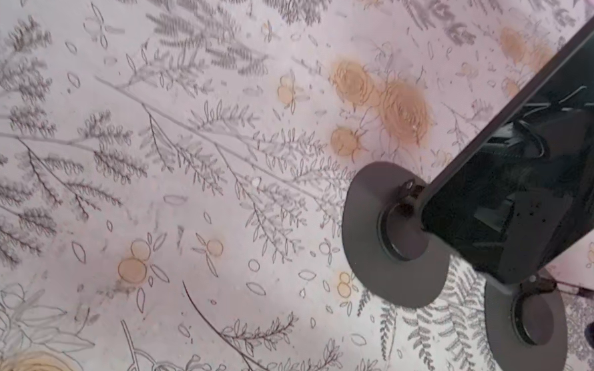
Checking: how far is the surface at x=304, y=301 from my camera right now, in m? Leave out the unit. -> 0.236
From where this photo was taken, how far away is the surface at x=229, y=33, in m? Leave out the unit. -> 0.264
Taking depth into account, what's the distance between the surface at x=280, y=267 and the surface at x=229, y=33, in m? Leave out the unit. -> 0.126
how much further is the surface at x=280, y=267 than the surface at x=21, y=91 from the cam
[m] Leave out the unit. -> 0.038
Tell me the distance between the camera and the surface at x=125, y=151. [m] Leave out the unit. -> 0.212
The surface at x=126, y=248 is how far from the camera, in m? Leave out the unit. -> 0.198
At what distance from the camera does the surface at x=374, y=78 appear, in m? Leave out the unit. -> 0.312
